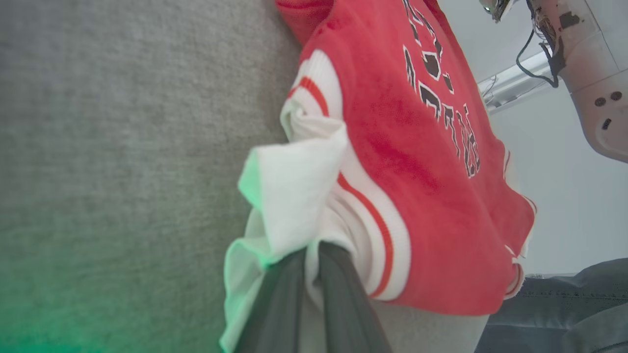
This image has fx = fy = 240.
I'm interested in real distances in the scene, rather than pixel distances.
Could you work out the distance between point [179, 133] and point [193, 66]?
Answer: 2.1 centimetres
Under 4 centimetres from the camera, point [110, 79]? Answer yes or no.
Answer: no
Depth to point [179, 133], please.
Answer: 6.3 centimetres
